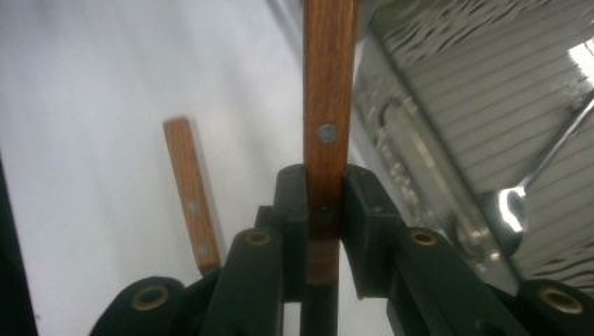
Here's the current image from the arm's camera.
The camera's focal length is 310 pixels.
1. Farther one, the surface at (210,228) or the handle at (327,105)?
I think the surface at (210,228).
2. please estimate depth for the surface at (355,205)
7.8cm, roughly.
3. Give the 3D distance separating the surface at (34,32) and the handle at (327,105).
It comes to 26.4cm.
4. Depth estimate for the surface at (171,88), please.
It's roughly 21.3cm from the lens.
5. Could you work out the distance between the surface at (171,88) and the surface at (355,205)?
Roughly 18.1cm in a straight line.
6. If I'm looking through this camera, how far away is the surface at (394,286)?
Estimated at 7.2cm.
7. Depth to the surface at (21,242), please.
19.4cm from the camera.
